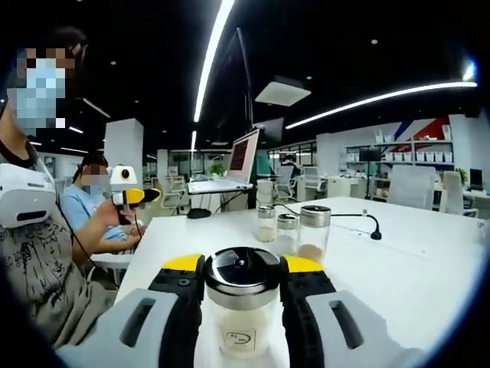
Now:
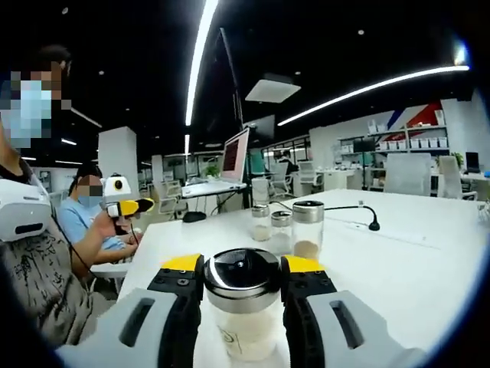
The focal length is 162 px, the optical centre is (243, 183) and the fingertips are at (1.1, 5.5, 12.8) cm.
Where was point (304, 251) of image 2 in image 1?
[308, 254]
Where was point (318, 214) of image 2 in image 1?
[325, 219]
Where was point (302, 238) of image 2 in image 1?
[307, 241]
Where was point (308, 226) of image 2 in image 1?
[314, 230]
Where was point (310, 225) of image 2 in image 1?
[316, 230]
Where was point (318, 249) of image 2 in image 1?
[322, 253]
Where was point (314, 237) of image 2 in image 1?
[319, 241]
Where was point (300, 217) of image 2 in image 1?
[307, 221]
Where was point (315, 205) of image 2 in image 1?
[322, 210]
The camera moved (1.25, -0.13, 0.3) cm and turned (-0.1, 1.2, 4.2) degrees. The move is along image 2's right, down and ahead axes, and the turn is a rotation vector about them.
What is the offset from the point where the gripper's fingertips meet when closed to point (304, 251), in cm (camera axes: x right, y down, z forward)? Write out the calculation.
Match in image 1: (308, 254)
Lens distortion: too large to triangulate
Estimated depth: about 24.0 cm
Right of the camera: about 10.2 cm
Down from the camera: about 11.4 cm
From the fingertips = (right, down, depth) - fingertips = (10.2, 11.4, 24.0) - (1.1, 5.5, 12.8) = (9.1, 5.9, 11.2) cm
Between the fingers? no
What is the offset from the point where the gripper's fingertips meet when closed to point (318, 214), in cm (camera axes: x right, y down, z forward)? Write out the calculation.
Match in image 1: (325, 219)
Lens distortion: too large to triangulate
Estimated depth: about 23.0 cm
Right of the camera: about 11.8 cm
Down from the camera: about 4.9 cm
From the fingertips = (right, down, depth) - fingertips = (11.8, 4.9, 23.0) - (1.1, 5.5, 12.8) = (10.7, -0.6, 10.2) cm
Between the fingers? no
